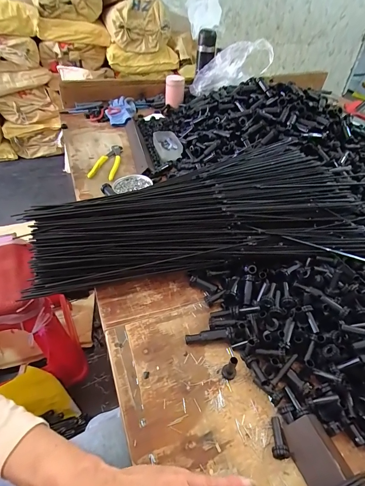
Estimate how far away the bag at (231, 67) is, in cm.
95.7
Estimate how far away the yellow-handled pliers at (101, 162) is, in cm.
76.7
